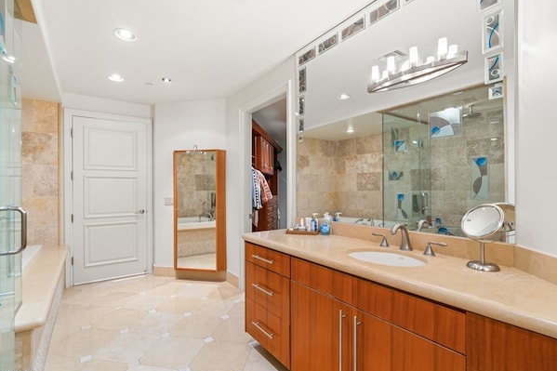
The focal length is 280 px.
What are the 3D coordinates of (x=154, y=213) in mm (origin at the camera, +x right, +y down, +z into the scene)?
(-1770, 400, 3939)

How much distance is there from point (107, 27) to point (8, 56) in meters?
1.02

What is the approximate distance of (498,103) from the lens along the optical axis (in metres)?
1.34

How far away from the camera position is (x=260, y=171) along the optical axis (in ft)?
14.7

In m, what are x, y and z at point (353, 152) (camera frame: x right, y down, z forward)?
(0.56, -0.25, 2.07)

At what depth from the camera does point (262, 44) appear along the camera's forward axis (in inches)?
93.0

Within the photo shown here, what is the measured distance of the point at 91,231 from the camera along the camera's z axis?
361 cm

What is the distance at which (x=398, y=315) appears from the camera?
111cm

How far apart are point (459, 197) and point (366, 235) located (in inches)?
25.3

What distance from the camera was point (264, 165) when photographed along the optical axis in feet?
15.4

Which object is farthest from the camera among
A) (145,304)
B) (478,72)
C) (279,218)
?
(279,218)

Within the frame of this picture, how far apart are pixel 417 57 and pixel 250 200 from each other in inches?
90.6

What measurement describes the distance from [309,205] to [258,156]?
2.10 metres

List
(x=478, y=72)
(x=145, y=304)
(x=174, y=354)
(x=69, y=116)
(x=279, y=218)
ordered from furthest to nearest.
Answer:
(x=279, y=218) > (x=69, y=116) > (x=145, y=304) > (x=174, y=354) > (x=478, y=72)

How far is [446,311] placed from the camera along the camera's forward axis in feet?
3.16

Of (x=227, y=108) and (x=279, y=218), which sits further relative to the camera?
(x=279, y=218)

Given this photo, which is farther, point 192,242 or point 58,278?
point 192,242

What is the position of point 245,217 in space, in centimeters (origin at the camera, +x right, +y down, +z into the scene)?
(-41, 38, 335)

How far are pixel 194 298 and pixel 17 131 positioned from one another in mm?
2325

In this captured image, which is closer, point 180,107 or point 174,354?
point 174,354

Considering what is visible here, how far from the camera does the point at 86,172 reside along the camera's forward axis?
141 inches

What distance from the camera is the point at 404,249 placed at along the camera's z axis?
1.62 metres

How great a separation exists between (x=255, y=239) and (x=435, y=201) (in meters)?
1.20
